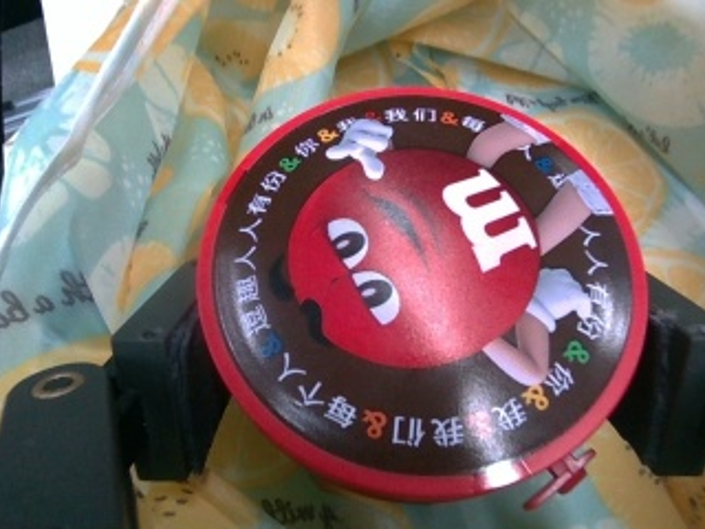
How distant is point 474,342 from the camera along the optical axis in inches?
2.65

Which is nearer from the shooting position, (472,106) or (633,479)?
(472,106)

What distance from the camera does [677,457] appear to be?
0.073 meters

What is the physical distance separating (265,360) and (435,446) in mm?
25

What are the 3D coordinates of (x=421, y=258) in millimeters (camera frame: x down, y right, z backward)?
(-1, 11, -73)

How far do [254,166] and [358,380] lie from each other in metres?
0.039

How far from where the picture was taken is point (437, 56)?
182mm

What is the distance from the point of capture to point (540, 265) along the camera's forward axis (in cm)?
7.2

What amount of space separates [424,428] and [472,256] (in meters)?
0.027

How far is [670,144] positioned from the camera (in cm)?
14.4

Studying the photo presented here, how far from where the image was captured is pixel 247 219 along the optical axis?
0.076 m

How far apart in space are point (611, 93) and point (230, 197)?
0.134m

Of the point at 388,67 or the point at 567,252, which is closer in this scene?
the point at 567,252

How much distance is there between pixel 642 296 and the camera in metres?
0.069

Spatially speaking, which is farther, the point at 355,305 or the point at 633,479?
the point at 633,479

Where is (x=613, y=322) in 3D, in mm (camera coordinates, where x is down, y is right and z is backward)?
(9, 38, -68)

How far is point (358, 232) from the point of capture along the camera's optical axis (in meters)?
0.075

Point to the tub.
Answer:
(421, 292)
